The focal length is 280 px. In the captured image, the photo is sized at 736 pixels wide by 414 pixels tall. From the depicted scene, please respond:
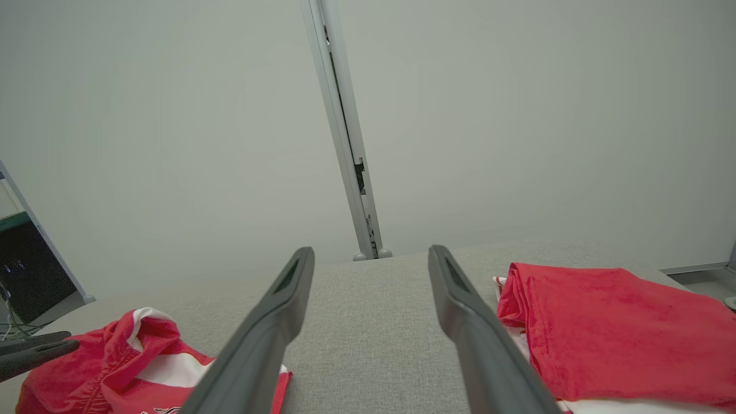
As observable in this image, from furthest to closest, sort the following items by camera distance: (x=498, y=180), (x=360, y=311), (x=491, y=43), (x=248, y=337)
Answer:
(x=498, y=180), (x=491, y=43), (x=360, y=311), (x=248, y=337)

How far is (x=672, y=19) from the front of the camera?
0.522 metres

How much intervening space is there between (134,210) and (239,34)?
56.6 centimetres

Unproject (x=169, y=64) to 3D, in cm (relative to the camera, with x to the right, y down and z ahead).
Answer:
(-46.0, -38.2, 63.8)

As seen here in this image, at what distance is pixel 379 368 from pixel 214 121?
0.688 meters

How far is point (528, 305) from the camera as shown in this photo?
25.9 centimetres

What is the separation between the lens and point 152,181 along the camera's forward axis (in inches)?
29.69

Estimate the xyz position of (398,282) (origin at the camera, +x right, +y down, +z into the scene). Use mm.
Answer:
(43, 75, 401)

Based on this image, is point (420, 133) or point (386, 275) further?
point (420, 133)

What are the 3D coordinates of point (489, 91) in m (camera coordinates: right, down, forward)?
(0.264, -0.303, 0.615)

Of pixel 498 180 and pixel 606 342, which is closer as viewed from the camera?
pixel 606 342

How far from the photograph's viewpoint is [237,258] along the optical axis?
827mm

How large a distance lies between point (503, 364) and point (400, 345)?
241 mm

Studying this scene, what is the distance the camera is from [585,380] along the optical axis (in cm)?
20.6

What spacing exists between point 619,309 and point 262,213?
73.7cm

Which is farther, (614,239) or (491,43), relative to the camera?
(614,239)

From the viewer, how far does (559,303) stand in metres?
0.262

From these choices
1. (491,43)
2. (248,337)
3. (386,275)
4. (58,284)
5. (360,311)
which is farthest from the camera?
(58,284)

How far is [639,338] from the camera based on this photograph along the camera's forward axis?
0.222 m

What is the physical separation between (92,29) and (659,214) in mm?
1424

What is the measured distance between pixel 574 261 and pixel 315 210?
1.864 feet

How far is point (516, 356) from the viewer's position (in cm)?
6.5

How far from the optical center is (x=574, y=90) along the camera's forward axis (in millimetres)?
595
